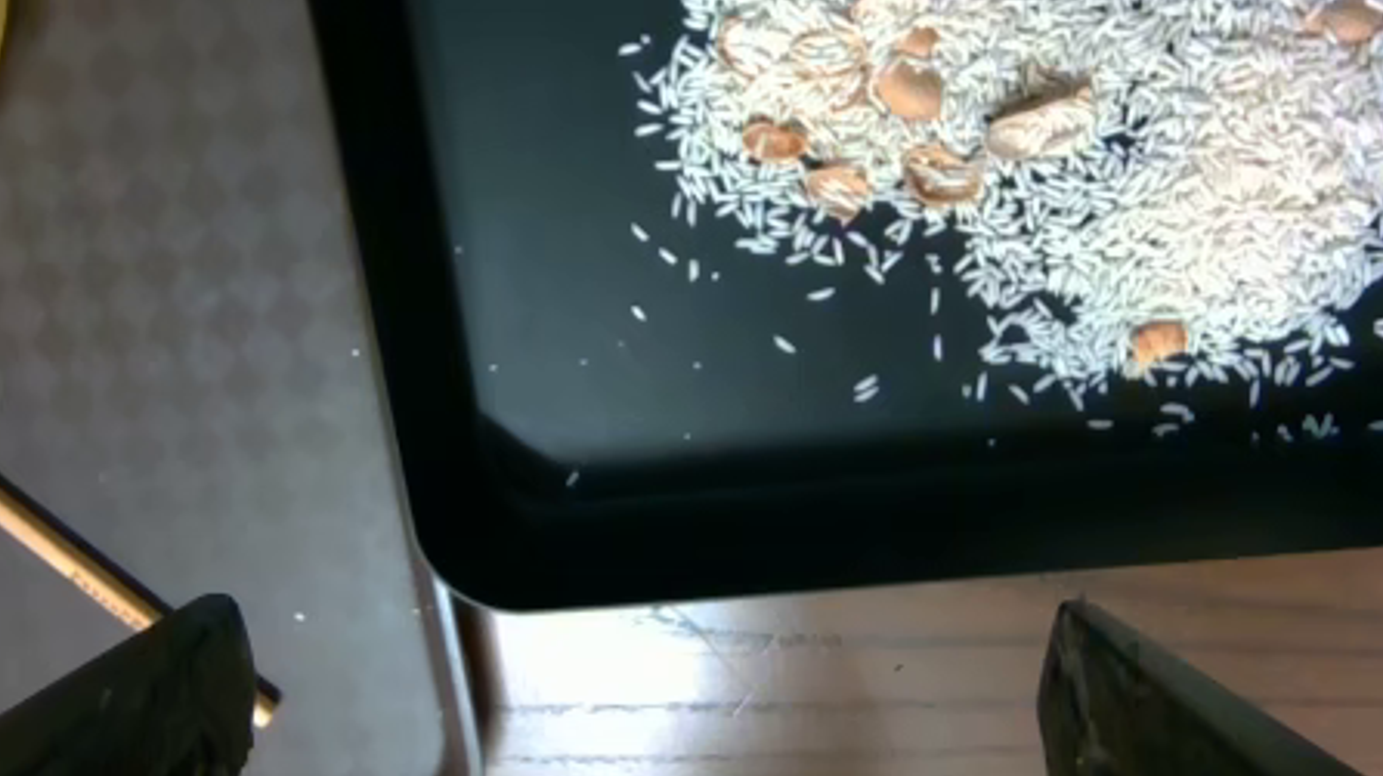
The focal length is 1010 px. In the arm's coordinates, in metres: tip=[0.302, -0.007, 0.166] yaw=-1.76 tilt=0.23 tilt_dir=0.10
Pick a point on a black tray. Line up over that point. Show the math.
Black tray: at (632, 477)
Where the gripper would land: (681, 314)
Offset right in the picture ≈ -0.013 m
Offset up in the picture ≈ -0.047 m
Picture right, in the arm's axes = (cos(yaw), sin(yaw)) = (cos(-1.76), sin(-1.76)) = (-0.188, -0.982)
Picture up, in the arm's axes = (-sin(yaw), cos(yaw)) = (0.982, -0.188)
Move = offset right · picture right + offset up · picture up = -0.013 · (-0.188, -0.982) + (-0.047) · (0.982, -0.188) = (-0.044, 0.022) m
Target = tip + move = (0.302, -0.007) + (-0.044, 0.022) = (0.258, 0.015) m
Distance to move = √((-0.044)² + 0.022²) = 0.049 m
Already lined up (within 0.02 m)? 0.049 ≥ 0.02, so no
